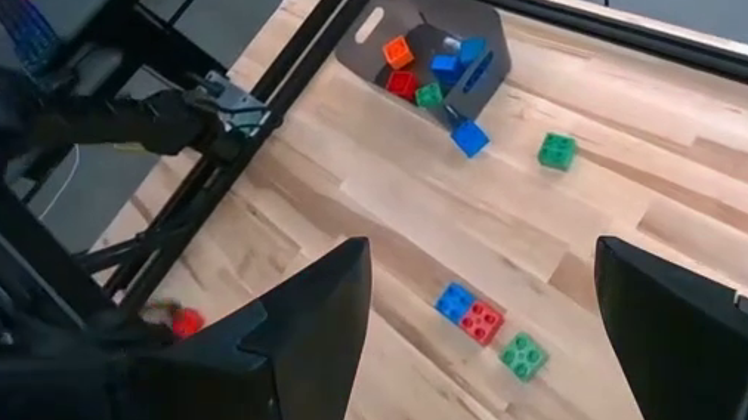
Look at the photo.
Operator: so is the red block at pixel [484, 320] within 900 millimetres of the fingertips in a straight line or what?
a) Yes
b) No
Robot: a)
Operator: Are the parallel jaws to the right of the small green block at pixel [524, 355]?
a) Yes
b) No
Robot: b)
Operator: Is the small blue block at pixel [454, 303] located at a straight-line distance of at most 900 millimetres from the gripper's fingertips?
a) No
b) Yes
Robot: b)
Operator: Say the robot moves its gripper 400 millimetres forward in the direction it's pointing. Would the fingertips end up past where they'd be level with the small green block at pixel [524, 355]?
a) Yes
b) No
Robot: a)
